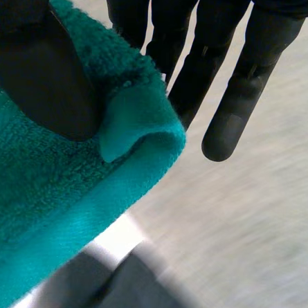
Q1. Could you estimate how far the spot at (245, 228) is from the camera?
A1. 0.603 meters, roughly.

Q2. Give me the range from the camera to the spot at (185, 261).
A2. It's roughly 0.629 meters from the lens.

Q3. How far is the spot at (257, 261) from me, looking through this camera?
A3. Its depth is about 0.613 meters.

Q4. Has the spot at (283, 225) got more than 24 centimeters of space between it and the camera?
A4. yes

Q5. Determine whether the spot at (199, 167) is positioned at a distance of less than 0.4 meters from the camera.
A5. no

